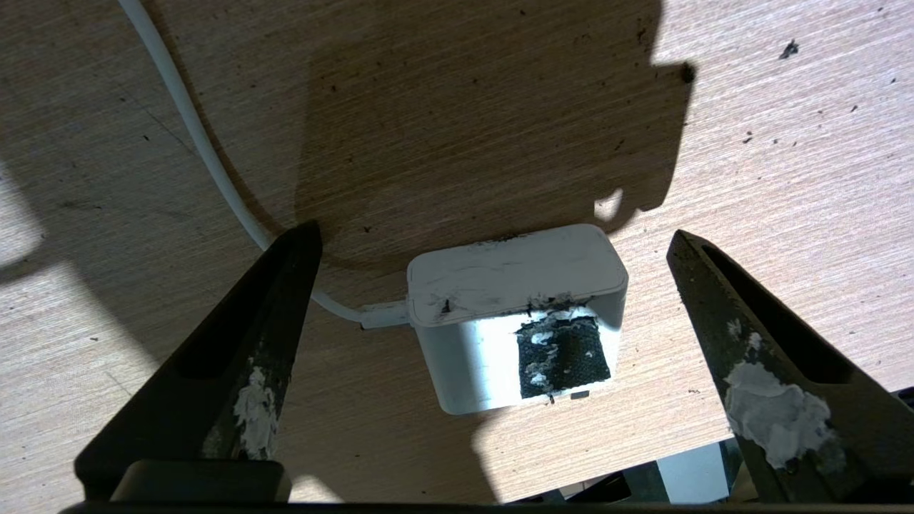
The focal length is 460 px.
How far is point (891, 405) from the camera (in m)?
0.070
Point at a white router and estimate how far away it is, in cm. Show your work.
Location: (515, 300)
Edge pixels: (419, 339), (624, 300)
Size in pixels = √((624 − 419)² + (339 − 300)²) = 209 px
Real size ≈ 5.2 cm
Depth = focal length × real size ÷ size in pixels = 460 × 5.2 ÷ 209 = 11.4 cm
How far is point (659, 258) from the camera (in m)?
0.159
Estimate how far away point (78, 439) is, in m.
0.174
